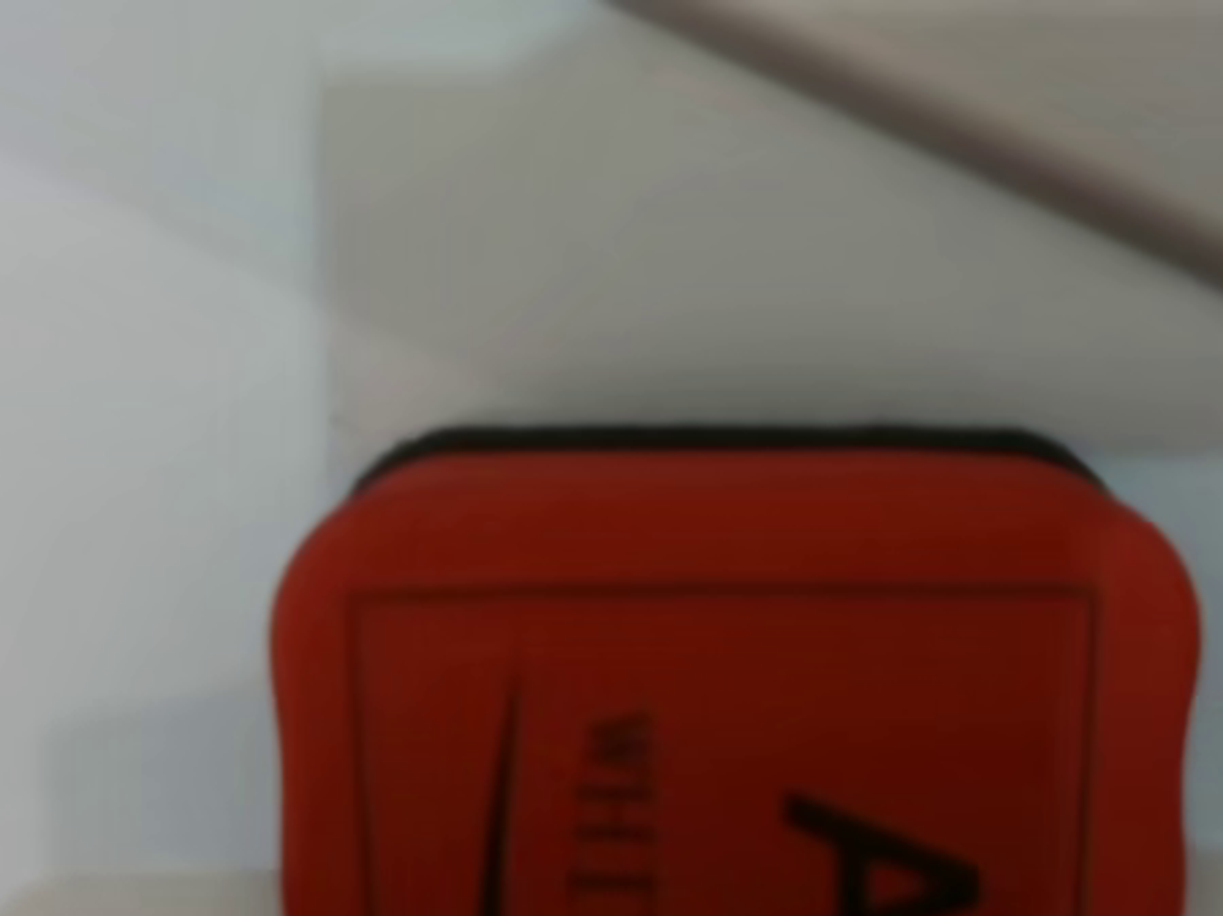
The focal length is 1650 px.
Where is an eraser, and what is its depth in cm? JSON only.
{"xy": [729, 871], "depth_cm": 10.7}
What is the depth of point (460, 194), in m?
0.109
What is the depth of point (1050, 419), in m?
0.115
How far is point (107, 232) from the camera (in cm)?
10.9
